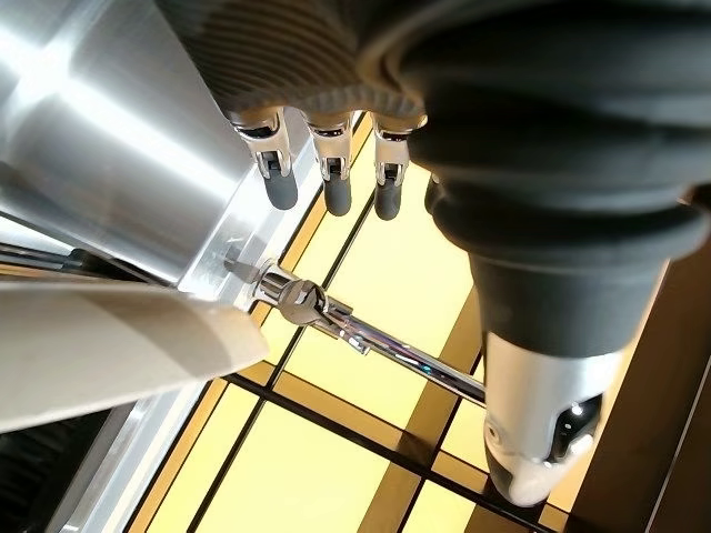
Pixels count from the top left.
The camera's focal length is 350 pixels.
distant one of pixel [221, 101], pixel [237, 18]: pixel [221, 101]
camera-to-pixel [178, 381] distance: 0.110 meters
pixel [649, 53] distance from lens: 0.041 meters
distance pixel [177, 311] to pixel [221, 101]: 0.072 meters
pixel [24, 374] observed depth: 0.079 meters
